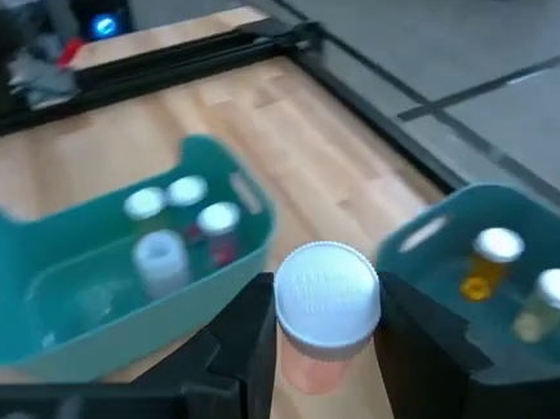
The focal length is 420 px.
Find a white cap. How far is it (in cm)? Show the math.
Location: (327, 285)
Edges: (327, 243), (327, 360)
Size in pixels = 360 − 243 = 117 px
True size ≈ 2.7 cm
Distance from the camera = focal length × true size ÷ size in pixels = 420 × 2.7 ÷ 117 = 9.7 cm
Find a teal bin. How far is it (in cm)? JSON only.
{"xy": [40, 268], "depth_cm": 34.4}
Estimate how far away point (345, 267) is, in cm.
9.8
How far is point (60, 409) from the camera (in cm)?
3.5
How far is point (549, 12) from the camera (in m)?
2.493
